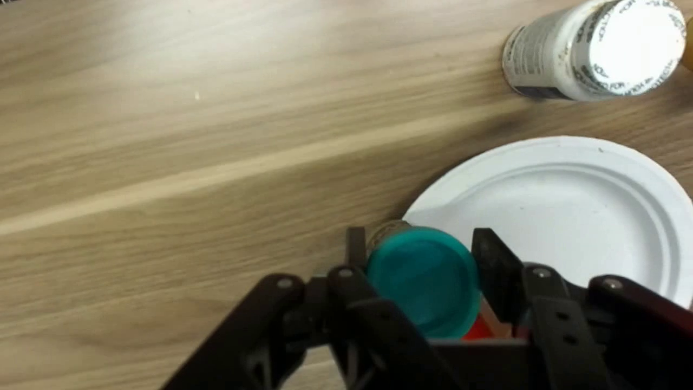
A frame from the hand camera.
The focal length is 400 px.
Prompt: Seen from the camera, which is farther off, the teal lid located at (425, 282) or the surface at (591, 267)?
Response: the surface at (591, 267)

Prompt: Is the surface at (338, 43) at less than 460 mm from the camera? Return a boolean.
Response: true

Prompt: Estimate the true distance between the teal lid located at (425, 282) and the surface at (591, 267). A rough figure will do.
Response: approx. 186 mm

